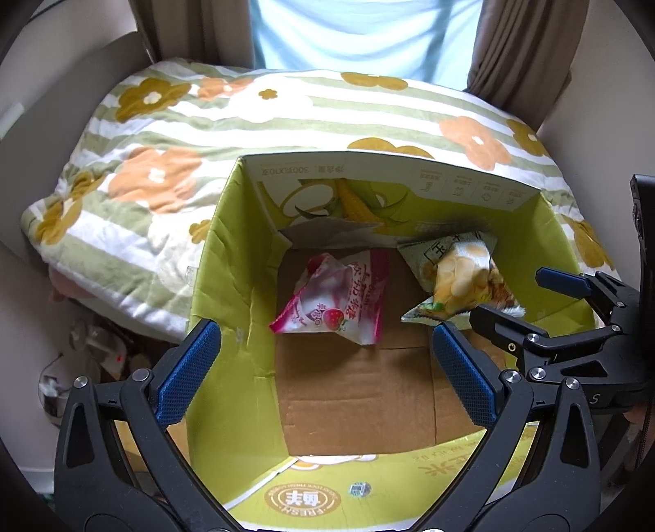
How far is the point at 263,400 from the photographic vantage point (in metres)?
0.176

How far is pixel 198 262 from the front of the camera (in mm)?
452

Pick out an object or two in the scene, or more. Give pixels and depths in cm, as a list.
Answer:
- open green cardboard box (229, 287): 16.2 cm
- grey-green chip bag (455, 278): 19.2 cm

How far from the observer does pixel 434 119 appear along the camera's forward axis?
0.726 metres

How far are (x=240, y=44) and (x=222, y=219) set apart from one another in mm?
1256

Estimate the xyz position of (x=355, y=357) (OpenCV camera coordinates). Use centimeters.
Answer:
(2.6, 10.1, 22.2)

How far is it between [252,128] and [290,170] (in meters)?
0.580

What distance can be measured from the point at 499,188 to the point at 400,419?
0.785 ft

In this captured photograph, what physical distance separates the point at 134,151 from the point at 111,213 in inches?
9.35

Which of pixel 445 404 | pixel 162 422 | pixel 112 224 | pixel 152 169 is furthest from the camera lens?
pixel 152 169

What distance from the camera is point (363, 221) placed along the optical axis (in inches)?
9.61

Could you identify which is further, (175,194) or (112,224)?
(175,194)

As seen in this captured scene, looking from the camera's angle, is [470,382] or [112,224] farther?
[112,224]

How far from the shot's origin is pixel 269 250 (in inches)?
9.86

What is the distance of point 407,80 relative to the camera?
0.828 m

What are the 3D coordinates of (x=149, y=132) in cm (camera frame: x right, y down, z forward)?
(-54.2, -36.1, 56.3)

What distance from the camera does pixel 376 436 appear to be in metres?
0.183

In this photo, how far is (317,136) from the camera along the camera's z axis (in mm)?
646
